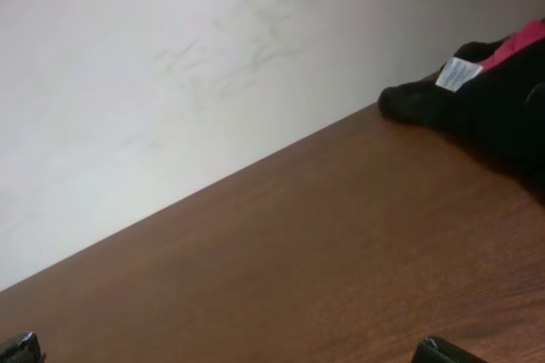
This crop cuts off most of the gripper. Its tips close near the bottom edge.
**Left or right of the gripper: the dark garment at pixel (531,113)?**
right

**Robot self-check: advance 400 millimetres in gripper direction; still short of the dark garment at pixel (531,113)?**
nope

